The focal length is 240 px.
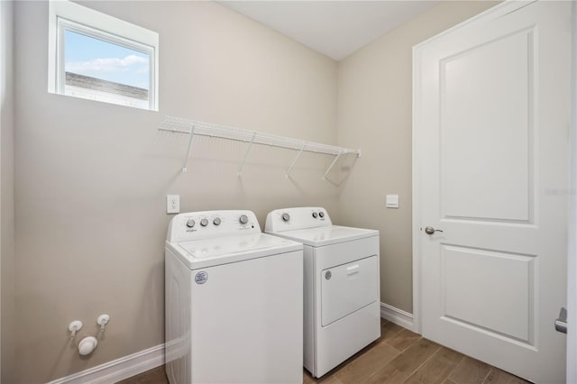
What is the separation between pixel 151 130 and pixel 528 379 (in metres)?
2.80

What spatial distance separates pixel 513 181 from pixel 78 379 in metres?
2.82

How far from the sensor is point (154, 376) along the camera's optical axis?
1523 mm

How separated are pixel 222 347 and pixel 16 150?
1431 mm

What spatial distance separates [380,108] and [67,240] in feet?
8.25

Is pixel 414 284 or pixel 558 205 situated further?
pixel 414 284

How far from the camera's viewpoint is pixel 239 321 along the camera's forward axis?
118 centimetres

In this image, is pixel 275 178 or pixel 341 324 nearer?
pixel 341 324

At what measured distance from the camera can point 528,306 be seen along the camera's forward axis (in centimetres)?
147

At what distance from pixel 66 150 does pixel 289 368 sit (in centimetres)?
174

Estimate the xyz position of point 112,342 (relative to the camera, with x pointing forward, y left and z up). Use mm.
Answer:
(1478, 1065, -912)

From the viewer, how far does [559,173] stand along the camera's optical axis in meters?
1.38

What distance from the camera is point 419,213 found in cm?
197

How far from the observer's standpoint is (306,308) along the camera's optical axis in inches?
60.4

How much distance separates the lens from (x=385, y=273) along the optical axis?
2254 mm

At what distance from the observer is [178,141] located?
1.71 m

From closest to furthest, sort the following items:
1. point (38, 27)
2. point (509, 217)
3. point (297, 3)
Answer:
1. point (38, 27)
2. point (509, 217)
3. point (297, 3)

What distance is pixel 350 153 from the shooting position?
101 inches

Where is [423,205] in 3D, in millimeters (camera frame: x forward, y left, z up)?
(1938, -1068, -104)

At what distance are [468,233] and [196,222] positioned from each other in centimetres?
187

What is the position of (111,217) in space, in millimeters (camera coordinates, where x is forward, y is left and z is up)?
(1476, 1069, -155)

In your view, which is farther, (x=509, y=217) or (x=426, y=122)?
(x=426, y=122)

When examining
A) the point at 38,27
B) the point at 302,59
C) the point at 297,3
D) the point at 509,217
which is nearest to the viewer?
the point at 38,27
